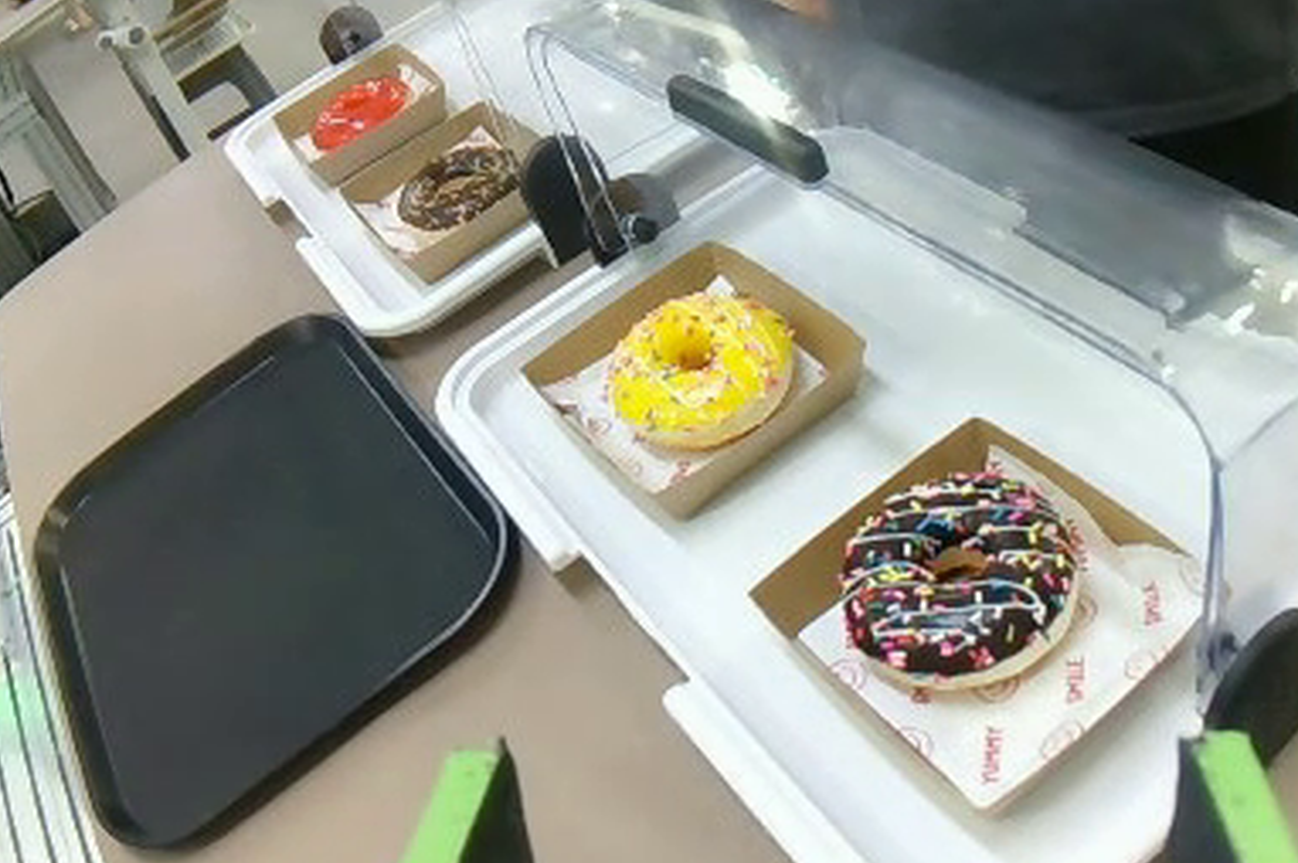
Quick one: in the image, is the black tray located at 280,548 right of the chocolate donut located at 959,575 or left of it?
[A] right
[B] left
B
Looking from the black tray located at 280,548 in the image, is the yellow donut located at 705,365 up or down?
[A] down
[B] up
B
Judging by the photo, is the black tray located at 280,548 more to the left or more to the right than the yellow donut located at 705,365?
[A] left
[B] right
A
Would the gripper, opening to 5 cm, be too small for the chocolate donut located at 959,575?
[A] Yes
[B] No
A
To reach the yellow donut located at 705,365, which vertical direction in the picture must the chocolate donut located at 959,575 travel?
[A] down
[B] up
B
